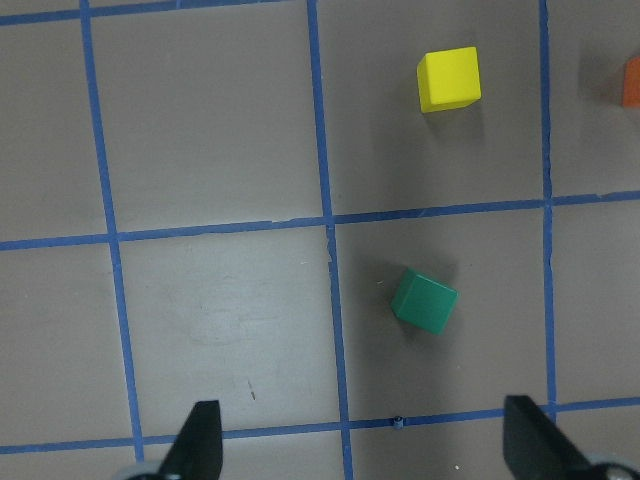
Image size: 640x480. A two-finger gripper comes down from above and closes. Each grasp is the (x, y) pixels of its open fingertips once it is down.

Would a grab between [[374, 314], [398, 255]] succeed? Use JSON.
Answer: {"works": false, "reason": "slips"}

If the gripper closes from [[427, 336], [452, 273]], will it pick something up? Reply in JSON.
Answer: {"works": true}

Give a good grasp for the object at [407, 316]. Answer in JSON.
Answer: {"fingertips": [[409, 327], [433, 267]]}

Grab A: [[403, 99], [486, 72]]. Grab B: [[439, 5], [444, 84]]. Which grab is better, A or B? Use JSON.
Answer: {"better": "A", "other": "finger_hits_object"}

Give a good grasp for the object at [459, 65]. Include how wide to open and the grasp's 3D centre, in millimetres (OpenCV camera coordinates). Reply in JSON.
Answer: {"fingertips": [[444, 43], [447, 121]], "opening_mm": 78, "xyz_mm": [126, -163, 475]}

